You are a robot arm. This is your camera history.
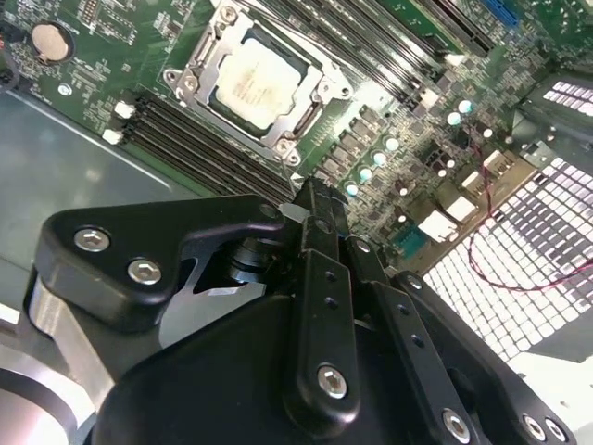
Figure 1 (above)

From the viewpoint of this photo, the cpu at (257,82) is 8.7 inches away.
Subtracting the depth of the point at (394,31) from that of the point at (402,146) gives 1.5 inches.
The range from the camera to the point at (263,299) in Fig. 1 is 3.3 inches.
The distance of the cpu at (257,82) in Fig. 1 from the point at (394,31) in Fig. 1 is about 3.4 inches.
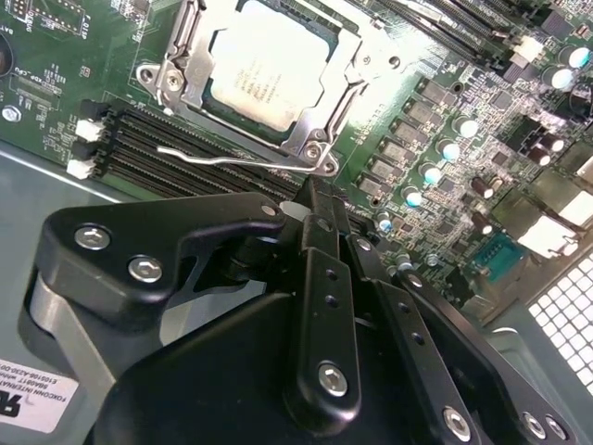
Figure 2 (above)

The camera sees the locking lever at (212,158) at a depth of 7.0 inches.
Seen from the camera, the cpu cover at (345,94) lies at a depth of 6.4 inches.
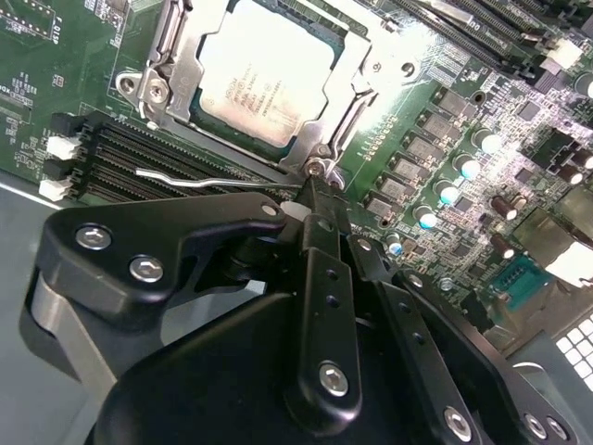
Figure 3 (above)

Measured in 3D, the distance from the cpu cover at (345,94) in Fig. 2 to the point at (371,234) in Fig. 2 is 2.8 inches.
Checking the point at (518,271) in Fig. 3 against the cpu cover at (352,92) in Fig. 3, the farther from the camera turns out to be the point at (518,271) in Fig. 3.
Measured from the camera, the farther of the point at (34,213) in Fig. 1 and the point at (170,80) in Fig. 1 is the point at (34,213) in Fig. 1.
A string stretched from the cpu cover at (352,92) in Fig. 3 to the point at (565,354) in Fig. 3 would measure 5.7 inches.
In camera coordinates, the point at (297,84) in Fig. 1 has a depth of 8.8 inches.
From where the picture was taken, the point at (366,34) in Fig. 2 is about 6.0 inches away.
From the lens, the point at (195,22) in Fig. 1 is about 8.4 inches away.
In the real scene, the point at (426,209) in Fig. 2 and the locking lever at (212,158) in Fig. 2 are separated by 4.5 inches, point to point.
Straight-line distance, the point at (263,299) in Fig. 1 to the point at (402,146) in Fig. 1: 7.7 inches.
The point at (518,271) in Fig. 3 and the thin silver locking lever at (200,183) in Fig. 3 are 6.3 inches apart.
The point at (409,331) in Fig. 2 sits 3.3 inches from the camera.
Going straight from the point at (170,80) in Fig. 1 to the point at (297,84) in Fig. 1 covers 3.1 inches.
